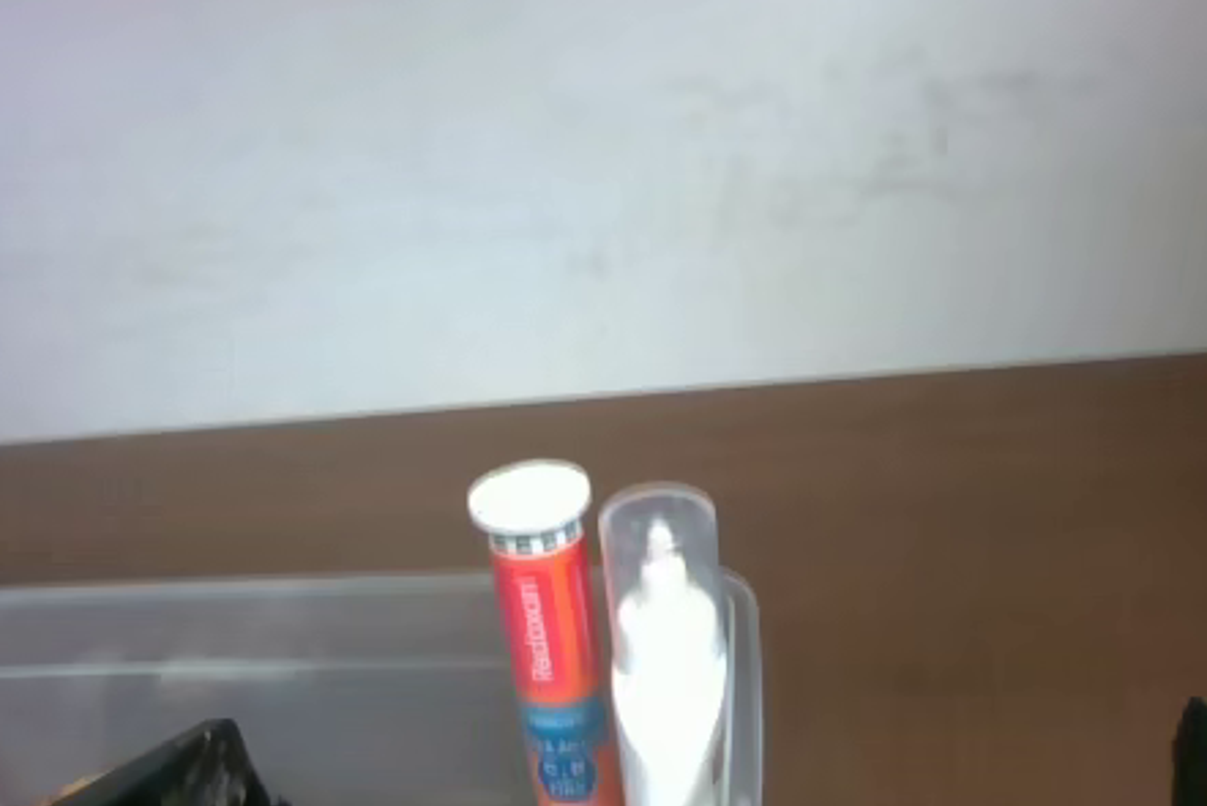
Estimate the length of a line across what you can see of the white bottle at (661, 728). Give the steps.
Real size ≈ 2.7 cm
Opposite edges: (618, 728), (722, 728)
Apparent size = 722 - 618 = 104 px
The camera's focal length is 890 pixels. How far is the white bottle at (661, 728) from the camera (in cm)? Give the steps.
Distance from the camera = focal length · real size / apparent size = 890 · 2.7 / 104 = 23.1 cm
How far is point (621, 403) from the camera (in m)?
0.642
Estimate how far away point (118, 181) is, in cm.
58.8
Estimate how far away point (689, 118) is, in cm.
55.0
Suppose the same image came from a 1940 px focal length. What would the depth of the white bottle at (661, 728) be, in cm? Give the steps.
Distance from the camera = focal length · real size / apparent size = 1940 · 2.7 / 104 = 50.4 cm
